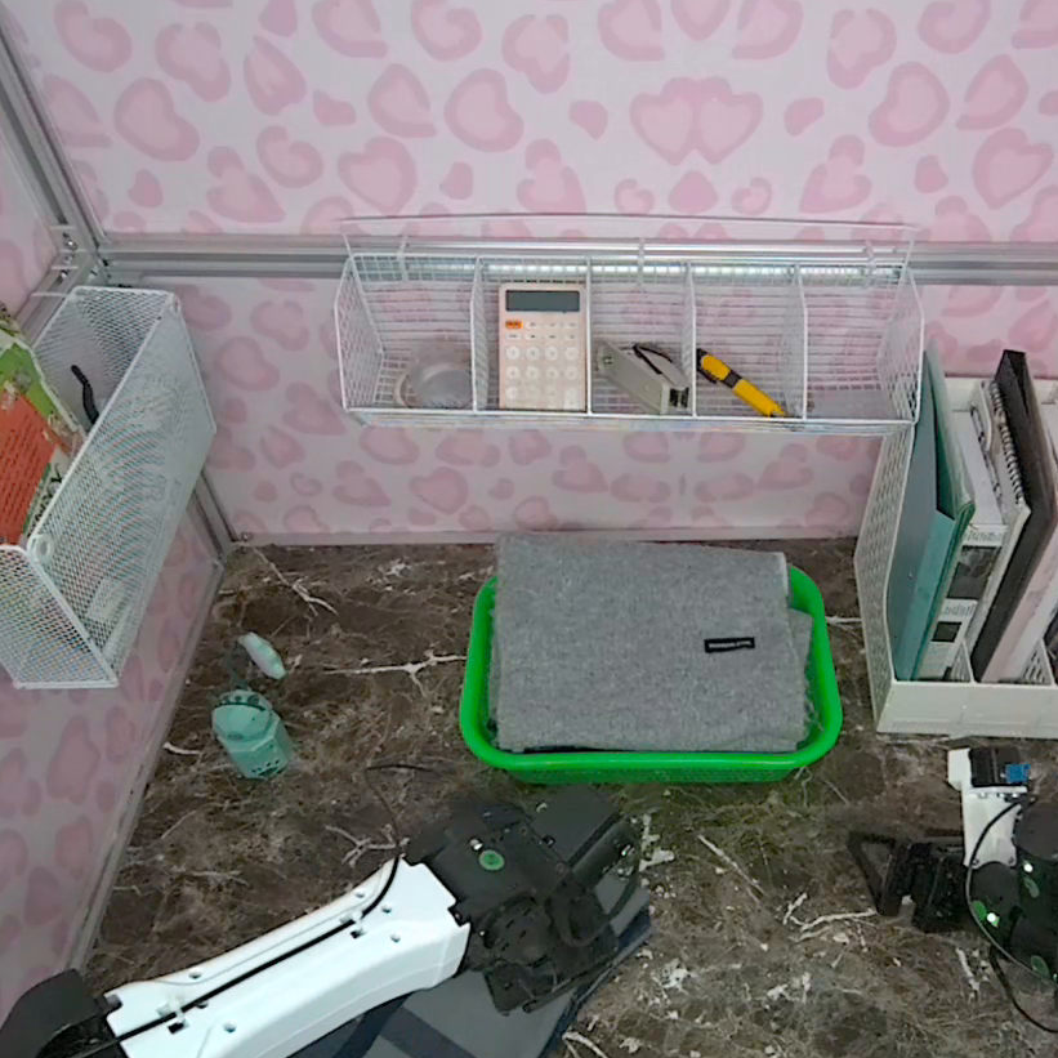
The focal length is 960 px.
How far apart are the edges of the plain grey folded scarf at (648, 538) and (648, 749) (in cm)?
22.8
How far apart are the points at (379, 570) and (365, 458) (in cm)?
13.9
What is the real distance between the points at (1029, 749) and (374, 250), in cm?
84.6
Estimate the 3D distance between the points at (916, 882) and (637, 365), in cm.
59.0
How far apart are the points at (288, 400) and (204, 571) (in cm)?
27.8
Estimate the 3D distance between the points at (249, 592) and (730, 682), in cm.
62.8
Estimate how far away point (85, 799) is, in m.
0.99
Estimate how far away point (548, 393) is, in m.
0.97
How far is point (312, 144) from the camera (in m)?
0.91
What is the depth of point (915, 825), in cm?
97.6
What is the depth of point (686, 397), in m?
0.92
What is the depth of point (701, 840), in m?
0.96
